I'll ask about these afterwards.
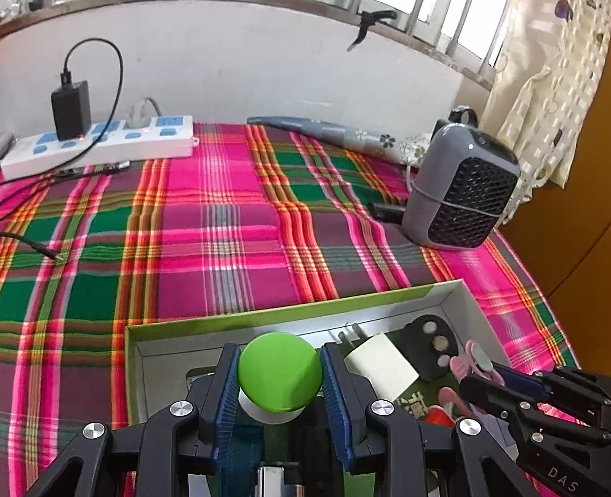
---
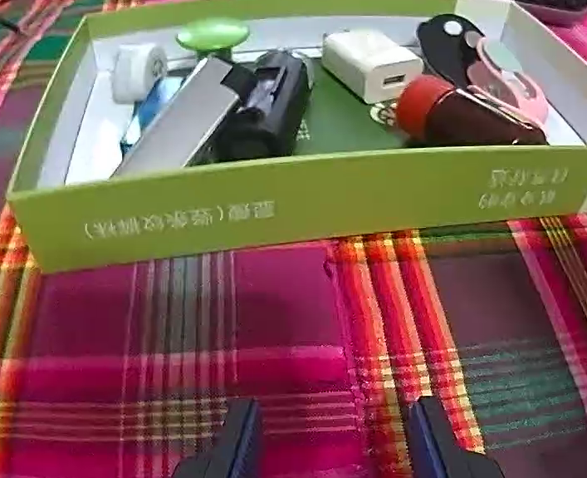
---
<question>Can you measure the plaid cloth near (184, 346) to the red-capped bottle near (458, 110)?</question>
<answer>4.9 inches</answer>
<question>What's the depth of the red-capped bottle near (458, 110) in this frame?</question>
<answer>7.0 inches</answer>
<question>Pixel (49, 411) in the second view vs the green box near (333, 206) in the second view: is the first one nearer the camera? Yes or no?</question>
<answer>yes</answer>
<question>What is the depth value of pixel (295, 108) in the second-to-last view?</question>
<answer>21.1 inches</answer>
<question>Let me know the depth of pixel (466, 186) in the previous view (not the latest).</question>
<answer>9.3 inches</answer>
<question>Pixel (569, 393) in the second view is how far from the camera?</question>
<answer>5.1 inches</answer>
